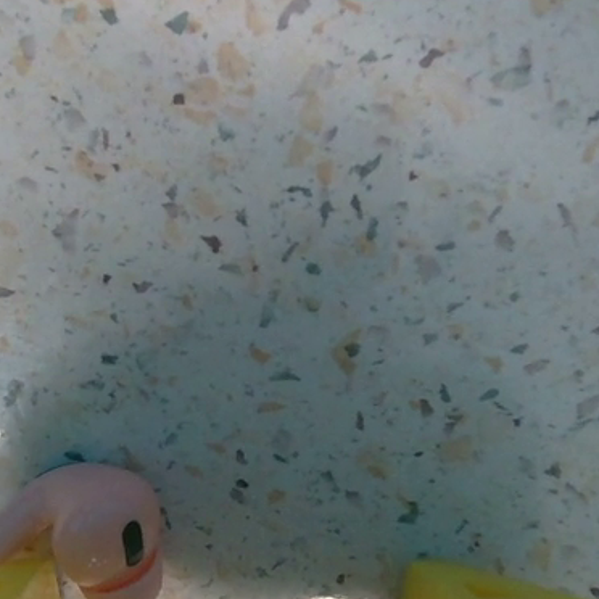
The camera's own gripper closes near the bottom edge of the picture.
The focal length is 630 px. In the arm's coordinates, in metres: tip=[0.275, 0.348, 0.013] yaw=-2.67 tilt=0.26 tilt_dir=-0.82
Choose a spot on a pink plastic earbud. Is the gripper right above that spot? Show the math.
Pink plastic earbud: pixel (99, 511)
Where the gripper would land: (231, 585)
Offset right in the picture ≈ -0.016 m
Offset up in the picture ≈ 0.016 m
Picture right, in the arm's axes = (cos(yaw), sin(yaw)) = (cos(-2.67), sin(-2.67)) = (-0.891, -0.454)
Picture up, in the arm's axes = (-sin(yaw), cos(yaw)) = (0.454, -0.891)
Move = offset right × picture right + offset up × picture up = -0.016 × (-0.891, -0.454) + 0.016 × (0.454, -0.891) = (0.022, -0.007) m
New position = tip + move = (0.275, 0.348) + (0.022, -0.007) = (0.297, 0.341) m
Length of the move = √(0.022² + (-0.007)²) = 0.023 m
Lined up (within 0.02 m)? 0.023 ≥ 0.02, so no
